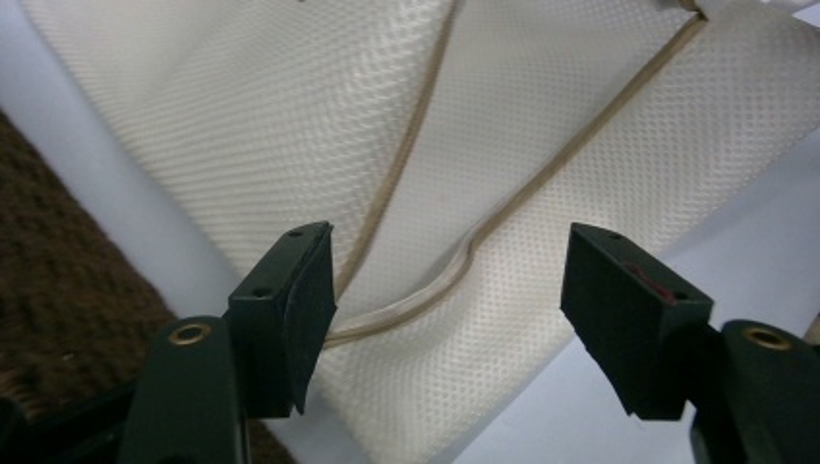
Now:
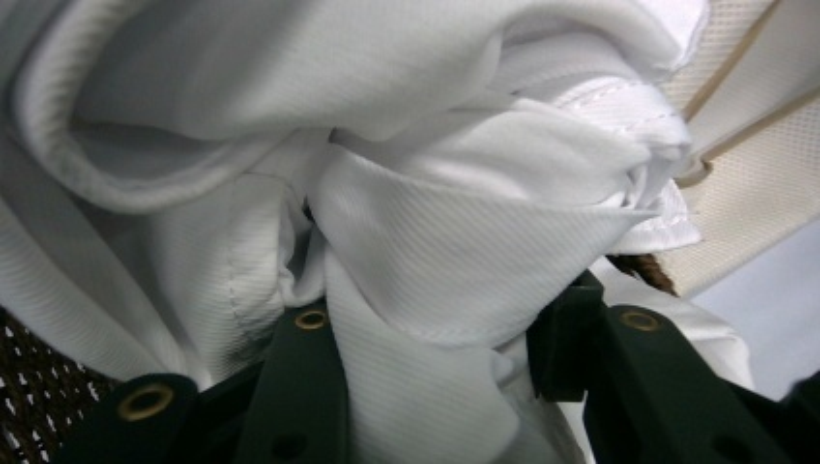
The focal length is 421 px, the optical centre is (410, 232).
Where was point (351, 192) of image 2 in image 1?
out of view
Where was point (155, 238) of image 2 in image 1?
out of view
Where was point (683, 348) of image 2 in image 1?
on the gripper
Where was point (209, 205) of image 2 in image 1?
out of view
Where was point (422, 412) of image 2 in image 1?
out of view
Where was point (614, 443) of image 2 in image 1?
on the gripper
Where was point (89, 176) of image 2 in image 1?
out of view
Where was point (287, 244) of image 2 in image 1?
out of view
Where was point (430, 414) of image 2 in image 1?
out of view
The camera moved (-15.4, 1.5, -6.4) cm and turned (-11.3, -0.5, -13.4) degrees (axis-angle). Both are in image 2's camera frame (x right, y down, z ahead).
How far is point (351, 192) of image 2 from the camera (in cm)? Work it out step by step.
Match in image 1: out of view, so can't triangulate
Estimated depth ≈ 7.9 cm
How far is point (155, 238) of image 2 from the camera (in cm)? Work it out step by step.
Match in image 1: out of view, so can't triangulate
Estimated depth ≈ 8.3 cm
